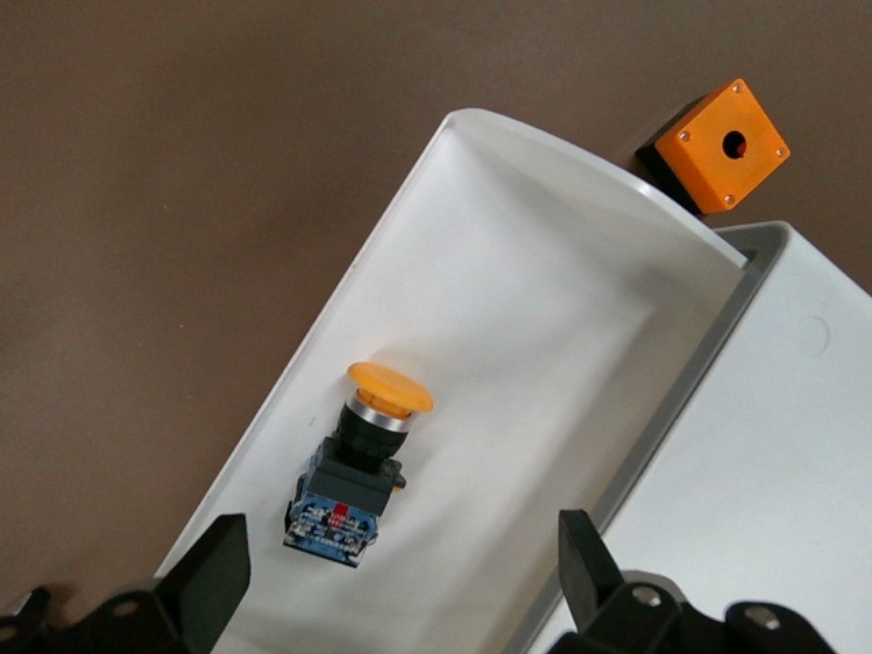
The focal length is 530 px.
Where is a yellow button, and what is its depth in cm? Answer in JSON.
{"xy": [388, 391], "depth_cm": 21.1}
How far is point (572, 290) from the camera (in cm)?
24.9
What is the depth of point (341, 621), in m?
0.251
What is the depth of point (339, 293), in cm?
23.1
